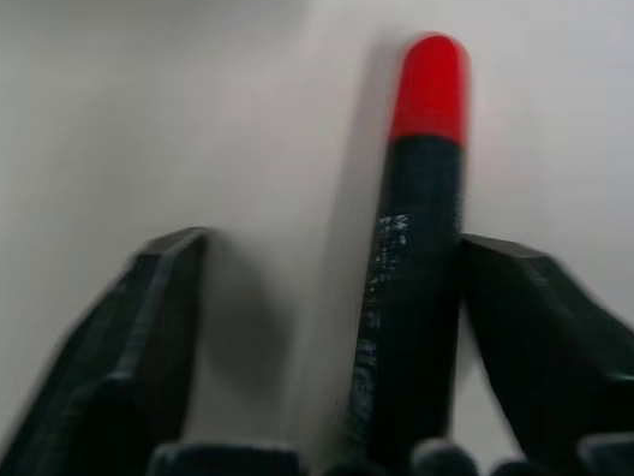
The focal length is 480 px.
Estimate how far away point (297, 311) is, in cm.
10.0
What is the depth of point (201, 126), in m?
0.12
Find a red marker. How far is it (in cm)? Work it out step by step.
Pixel: (426, 216)
Endpoints: (372, 250), (457, 263)
Size in the image = sqrt((457 - 372)^2 + (263 - 250)^2) = 86 px
Actual size: about 1.6 cm
Distance = focal length * actual size / size in the image = 480 * 1.6 / 86 = 8.9 cm
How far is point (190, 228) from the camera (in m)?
0.10
